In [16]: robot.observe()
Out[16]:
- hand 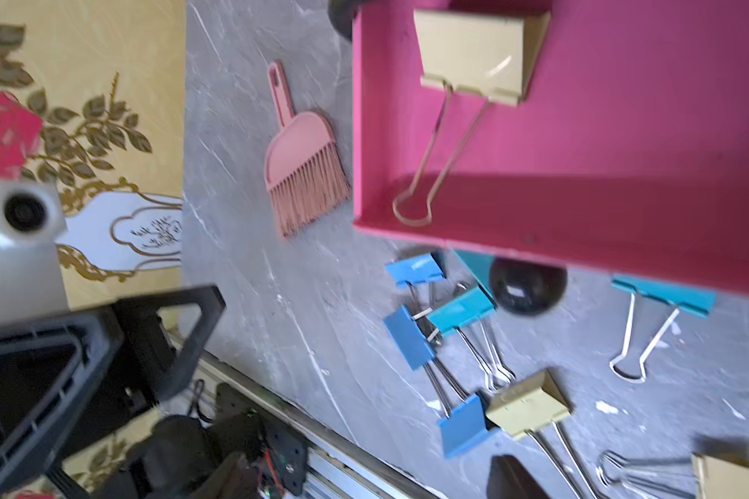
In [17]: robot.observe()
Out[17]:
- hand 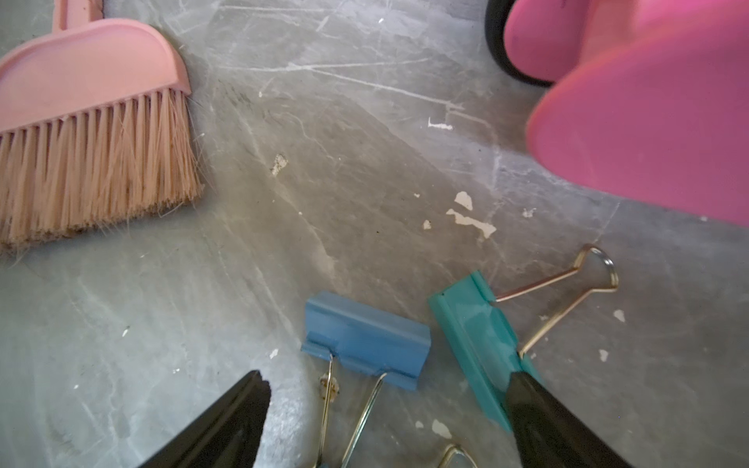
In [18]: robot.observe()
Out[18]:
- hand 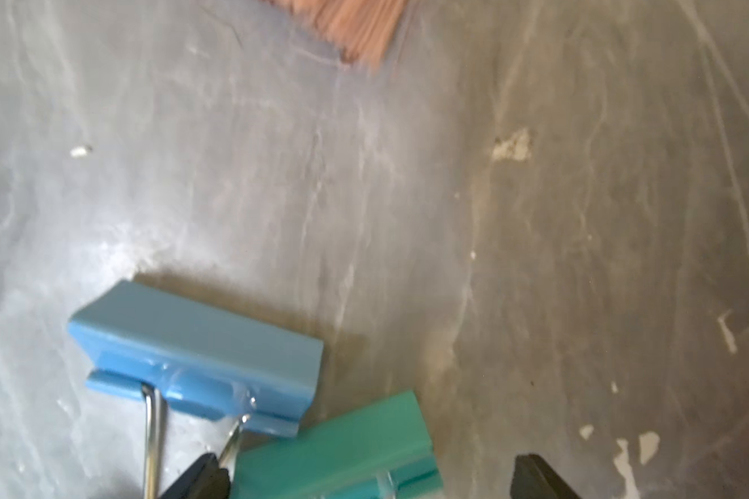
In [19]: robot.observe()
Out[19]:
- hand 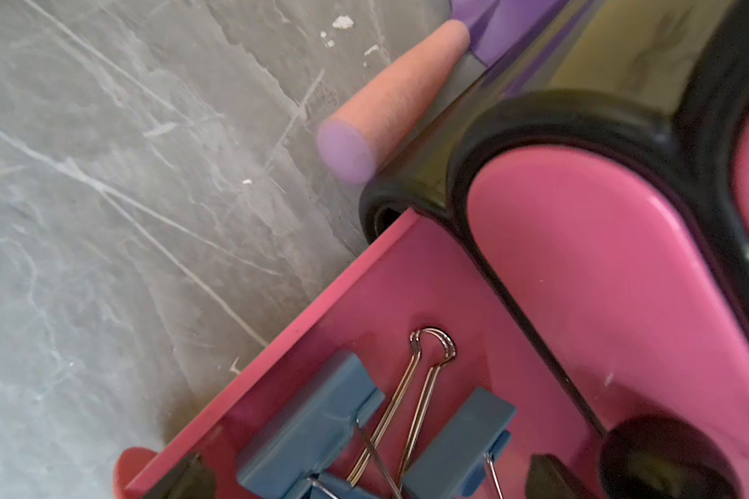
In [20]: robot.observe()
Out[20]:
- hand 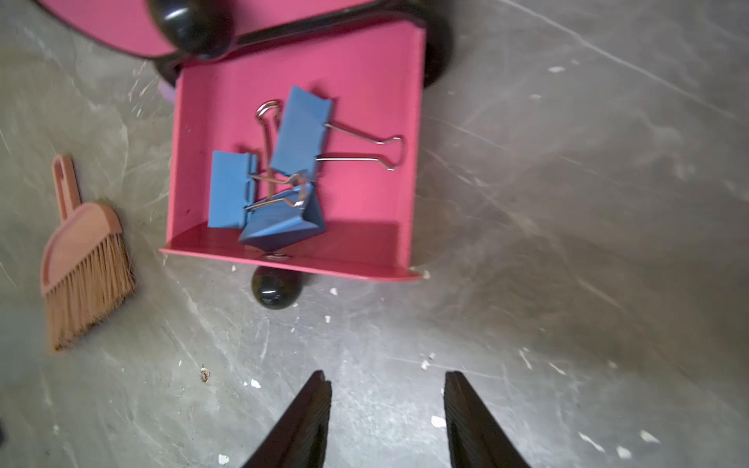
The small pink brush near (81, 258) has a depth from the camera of 26 cm.
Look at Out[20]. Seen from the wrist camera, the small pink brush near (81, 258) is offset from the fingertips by 30 cm to the left.
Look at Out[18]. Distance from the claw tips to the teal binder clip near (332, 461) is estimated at 1 cm.
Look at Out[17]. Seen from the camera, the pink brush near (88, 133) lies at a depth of 14 cm.
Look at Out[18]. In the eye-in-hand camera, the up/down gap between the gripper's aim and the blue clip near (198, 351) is 3 cm up.
